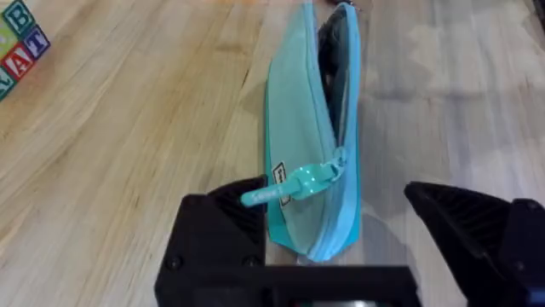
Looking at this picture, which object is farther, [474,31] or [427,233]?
[474,31]

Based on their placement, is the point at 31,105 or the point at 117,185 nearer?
the point at 117,185

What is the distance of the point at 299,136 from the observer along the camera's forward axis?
0.230 meters

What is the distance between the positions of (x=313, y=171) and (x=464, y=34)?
0.363 meters

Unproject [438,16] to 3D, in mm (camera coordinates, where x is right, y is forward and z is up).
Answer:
(235, 431, 194)

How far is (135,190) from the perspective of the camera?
0.909ft

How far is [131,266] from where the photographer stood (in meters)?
0.246

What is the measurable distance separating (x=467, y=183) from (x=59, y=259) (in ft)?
1.211

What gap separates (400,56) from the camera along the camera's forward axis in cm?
38.6

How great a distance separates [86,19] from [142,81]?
0.422 feet

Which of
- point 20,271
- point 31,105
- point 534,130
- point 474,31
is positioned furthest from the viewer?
point 474,31

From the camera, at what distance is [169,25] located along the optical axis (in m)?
0.385

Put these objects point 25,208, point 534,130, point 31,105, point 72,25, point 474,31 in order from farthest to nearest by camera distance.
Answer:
1. point 474,31
2. point 72,25
3. point 534,130
4. point 31,105
5. point 25,208

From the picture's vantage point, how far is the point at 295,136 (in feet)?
0.765

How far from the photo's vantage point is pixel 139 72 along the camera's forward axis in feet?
1.128

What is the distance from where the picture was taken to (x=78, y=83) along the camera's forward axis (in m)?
0.330

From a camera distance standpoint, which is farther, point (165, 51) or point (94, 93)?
point (165, 51)

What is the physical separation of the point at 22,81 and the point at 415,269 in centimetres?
42.6

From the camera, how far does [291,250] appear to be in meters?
0.259

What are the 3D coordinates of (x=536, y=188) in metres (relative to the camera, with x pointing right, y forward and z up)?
(0.265, 0.308, -0.031)

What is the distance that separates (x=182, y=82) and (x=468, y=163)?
312 millimetres

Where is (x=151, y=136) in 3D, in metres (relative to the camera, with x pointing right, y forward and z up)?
(-0.117, 0.305, 0.019)

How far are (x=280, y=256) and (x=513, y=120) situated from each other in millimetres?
305
